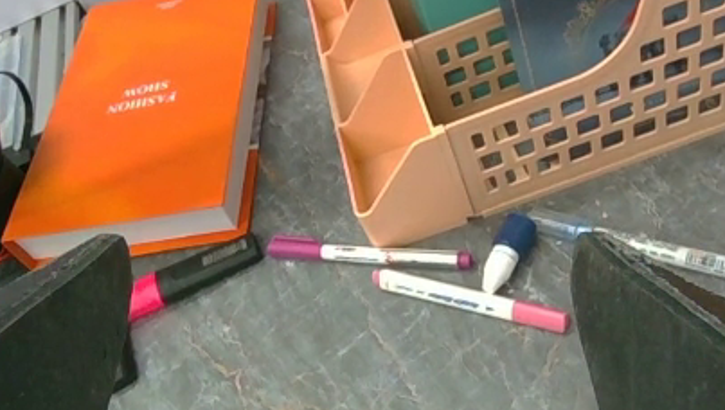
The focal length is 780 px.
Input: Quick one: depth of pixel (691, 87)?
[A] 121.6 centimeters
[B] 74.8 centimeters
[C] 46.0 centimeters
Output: [C]
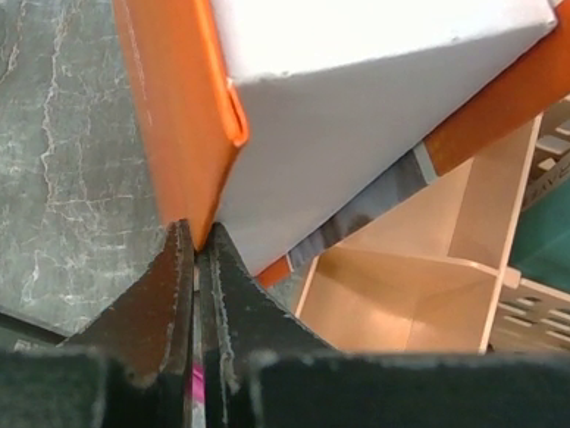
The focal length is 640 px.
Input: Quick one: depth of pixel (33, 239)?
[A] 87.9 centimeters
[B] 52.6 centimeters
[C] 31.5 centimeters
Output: [C]
